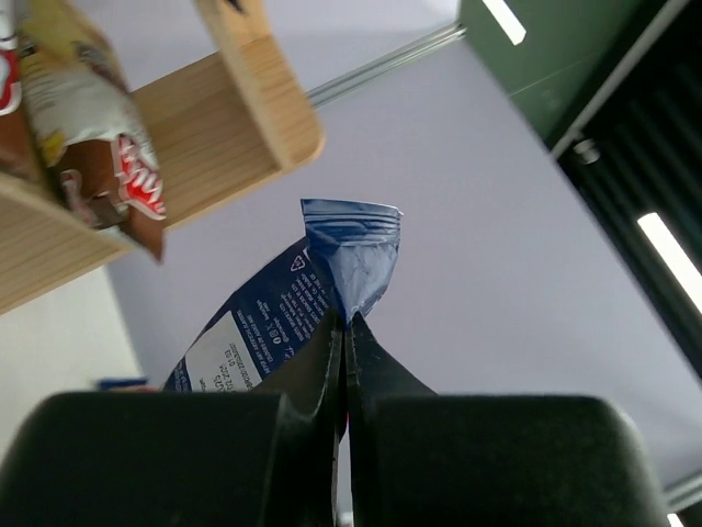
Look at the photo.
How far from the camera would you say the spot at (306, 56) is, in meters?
It's roughly 0.843 m from the lens.

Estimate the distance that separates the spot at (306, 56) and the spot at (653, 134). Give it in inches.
Close to 69.7 in.

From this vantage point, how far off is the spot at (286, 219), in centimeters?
It's about 92.2 cm away.

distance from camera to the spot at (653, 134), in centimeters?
About 187.7 cm from the camera.

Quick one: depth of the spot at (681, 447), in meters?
Its depth is about 0.745 m.

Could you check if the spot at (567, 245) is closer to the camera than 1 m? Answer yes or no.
yes

